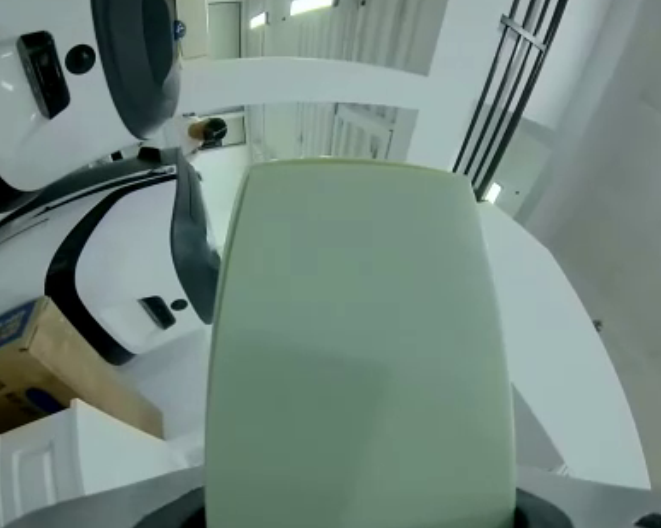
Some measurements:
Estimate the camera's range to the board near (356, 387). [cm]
6 centimeters

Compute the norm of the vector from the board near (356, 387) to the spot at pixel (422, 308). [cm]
3 centimeters

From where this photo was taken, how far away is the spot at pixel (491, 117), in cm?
198 centimeters

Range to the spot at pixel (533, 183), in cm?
308 centimeters

